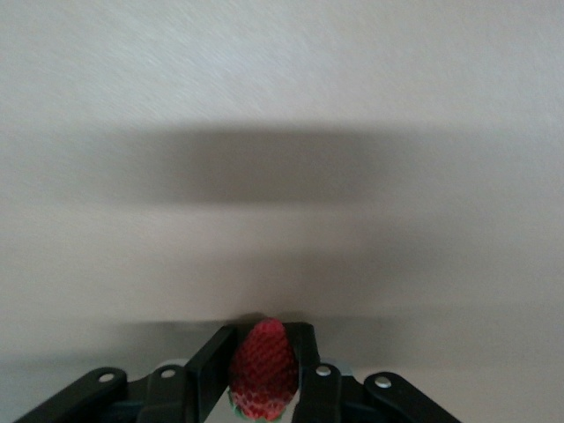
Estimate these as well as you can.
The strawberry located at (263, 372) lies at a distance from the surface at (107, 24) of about 14.1 centimetres.
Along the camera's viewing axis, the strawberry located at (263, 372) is 13.6 centimetres out.
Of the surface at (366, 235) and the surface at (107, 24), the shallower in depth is the surface at (107, 24).
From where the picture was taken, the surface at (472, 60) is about 12.8 centimetres away.
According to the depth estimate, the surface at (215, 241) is 14.2 centimetres from the camera.
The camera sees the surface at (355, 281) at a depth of 15.1 centimetres.
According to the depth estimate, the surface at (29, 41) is 11.7 centimetres from the camera.
